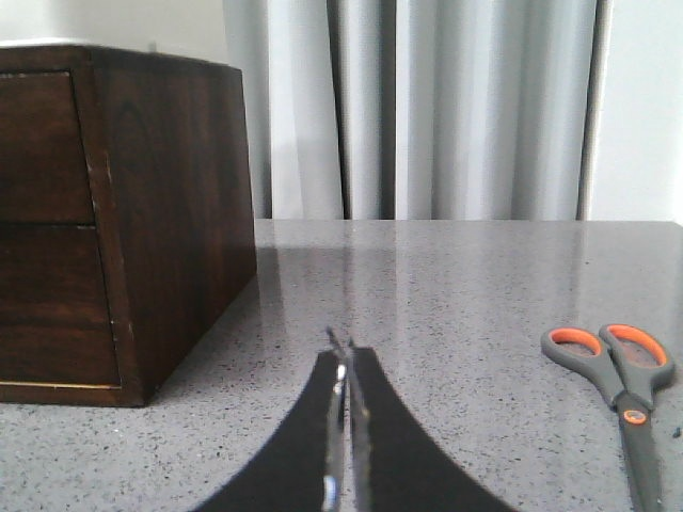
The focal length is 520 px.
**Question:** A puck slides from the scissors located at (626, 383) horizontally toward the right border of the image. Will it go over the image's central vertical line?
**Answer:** No

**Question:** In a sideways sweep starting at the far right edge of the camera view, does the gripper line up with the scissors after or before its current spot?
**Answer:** Before

